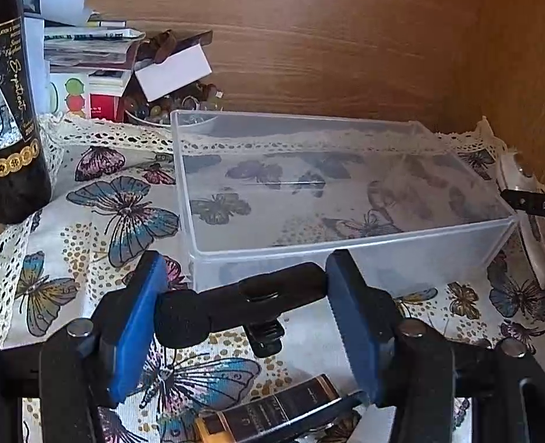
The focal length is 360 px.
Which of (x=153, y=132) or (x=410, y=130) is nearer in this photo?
(x=153, y=132)

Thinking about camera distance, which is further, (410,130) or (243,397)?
(410,130)

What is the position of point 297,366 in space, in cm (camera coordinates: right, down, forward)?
(1.6, 8.9, 20.8)

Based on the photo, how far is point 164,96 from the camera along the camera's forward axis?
334 mm

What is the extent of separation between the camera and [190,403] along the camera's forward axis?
17.7 cm

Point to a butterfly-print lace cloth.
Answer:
[125,211]

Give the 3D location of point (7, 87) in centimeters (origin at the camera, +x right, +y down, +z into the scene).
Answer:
(-17.9, -8.4, 18.1)

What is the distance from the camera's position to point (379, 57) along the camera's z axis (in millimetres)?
446

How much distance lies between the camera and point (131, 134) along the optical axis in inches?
12.21

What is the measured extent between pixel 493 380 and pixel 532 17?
52.3 cm

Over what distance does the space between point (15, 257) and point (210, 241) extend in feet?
0.494

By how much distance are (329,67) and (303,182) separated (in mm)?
185

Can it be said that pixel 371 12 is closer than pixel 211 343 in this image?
No

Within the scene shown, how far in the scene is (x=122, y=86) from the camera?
281 millimetres

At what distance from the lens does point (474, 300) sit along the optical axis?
270mm

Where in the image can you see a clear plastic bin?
[335,199]

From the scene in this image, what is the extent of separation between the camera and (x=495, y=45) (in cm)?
42.3

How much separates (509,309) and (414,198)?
0.161 meters

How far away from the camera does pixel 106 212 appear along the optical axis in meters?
0.260
